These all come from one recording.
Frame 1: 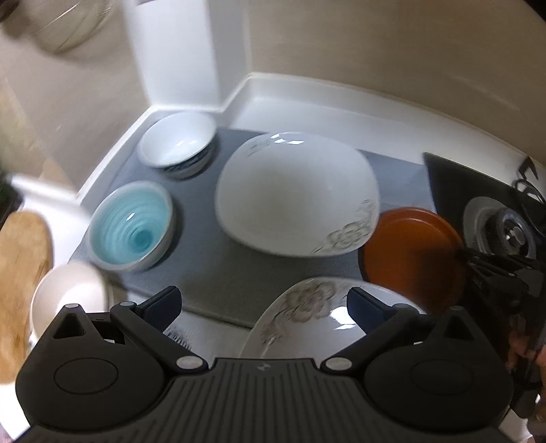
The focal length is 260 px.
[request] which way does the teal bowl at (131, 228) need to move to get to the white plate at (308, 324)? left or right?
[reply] Right
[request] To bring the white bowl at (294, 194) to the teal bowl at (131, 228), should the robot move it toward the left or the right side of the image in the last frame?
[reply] Left
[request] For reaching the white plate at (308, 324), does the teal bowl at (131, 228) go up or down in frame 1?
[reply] Down
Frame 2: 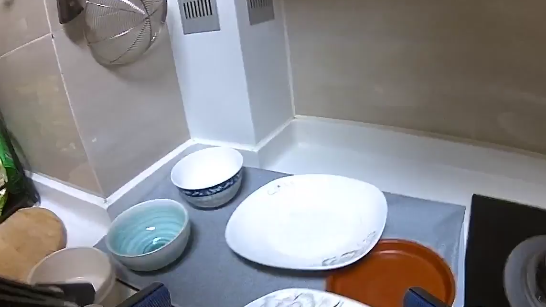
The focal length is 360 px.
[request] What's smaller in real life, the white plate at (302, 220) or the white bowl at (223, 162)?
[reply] The white bowl
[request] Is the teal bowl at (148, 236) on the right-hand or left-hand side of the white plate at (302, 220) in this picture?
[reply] Left
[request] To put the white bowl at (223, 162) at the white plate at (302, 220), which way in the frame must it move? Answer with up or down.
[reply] Down
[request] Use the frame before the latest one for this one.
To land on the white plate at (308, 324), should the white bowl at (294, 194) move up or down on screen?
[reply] Down
